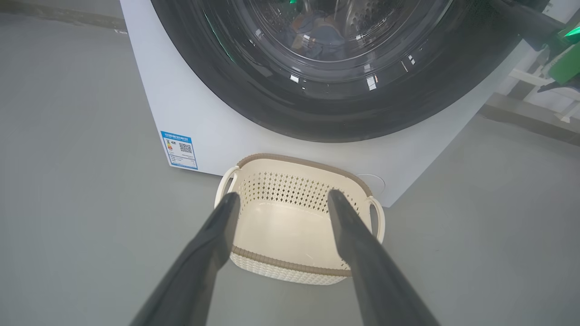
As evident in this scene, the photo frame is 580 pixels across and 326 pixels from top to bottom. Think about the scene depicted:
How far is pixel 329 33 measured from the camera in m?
0.325

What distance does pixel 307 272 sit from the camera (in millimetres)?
338

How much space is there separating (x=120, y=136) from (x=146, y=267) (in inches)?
15.48

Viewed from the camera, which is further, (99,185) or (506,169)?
(506,169)

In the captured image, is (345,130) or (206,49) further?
(345,130)

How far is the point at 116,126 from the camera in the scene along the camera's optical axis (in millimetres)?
628

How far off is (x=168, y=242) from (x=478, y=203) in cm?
86.2

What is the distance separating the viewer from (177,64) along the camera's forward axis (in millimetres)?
357

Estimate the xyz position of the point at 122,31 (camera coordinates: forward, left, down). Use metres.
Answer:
(0.995, 0.784, -0.597)

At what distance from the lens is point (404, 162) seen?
0.459m

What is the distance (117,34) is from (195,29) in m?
1.009

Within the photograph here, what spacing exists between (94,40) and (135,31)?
34.25 inches

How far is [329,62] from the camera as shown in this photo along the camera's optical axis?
343 millimetres

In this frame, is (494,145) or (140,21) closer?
(140,21)

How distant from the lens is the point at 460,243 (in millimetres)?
558

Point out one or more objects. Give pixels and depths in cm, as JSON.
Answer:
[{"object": "white washing machine", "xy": [213, 131], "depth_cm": 45.3}, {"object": "washing machine door", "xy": [344, 90], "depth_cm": 34.9}, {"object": "blue label", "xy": [180, 149], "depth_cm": 50.3}, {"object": "basket", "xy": [290, 226], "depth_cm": 52.5}]

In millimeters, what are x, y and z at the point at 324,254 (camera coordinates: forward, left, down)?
(490, -76, 211)

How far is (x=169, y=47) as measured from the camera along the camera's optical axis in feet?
1.108
